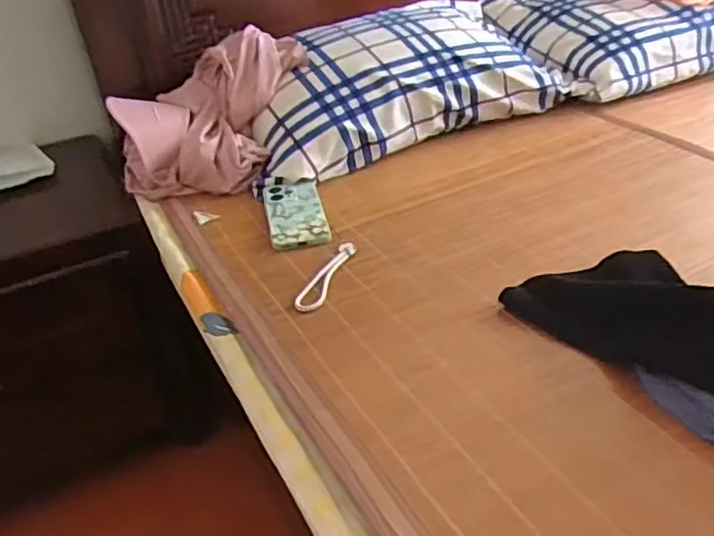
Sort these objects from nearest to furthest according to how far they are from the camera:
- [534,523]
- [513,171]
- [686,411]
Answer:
[534,523] → [686,411] → [513,171]

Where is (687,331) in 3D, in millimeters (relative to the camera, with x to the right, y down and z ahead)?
(328, 63, 623)

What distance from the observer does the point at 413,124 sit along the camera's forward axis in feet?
3.289

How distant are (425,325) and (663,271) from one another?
0.274 m

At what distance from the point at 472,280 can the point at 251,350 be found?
10.17 inches

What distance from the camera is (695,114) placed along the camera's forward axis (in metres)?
1.077

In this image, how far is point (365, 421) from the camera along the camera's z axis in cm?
54.4

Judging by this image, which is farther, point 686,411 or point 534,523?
point 686,411

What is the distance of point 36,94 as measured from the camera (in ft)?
4.144

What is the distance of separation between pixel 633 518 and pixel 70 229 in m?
0.977

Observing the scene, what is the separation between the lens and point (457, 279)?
2.352 ft

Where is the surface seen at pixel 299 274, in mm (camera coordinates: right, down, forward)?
(-70, 8, 757)

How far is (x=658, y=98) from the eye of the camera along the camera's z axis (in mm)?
1141

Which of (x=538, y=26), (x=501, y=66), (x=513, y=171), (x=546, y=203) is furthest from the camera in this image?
(x=538, y=26)

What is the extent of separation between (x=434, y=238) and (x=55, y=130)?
91.0 cm

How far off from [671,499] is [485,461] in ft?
0.452

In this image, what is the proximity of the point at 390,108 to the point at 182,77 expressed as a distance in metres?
0.399

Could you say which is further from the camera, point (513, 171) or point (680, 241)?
point (513, 171)

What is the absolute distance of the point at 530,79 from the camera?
1061 mm

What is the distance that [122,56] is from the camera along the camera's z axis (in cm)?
108.3

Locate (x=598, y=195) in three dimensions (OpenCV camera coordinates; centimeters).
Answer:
(32.6, -9.8, 84.6)

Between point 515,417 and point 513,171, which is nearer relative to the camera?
point 515,417

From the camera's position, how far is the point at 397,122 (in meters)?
0.985
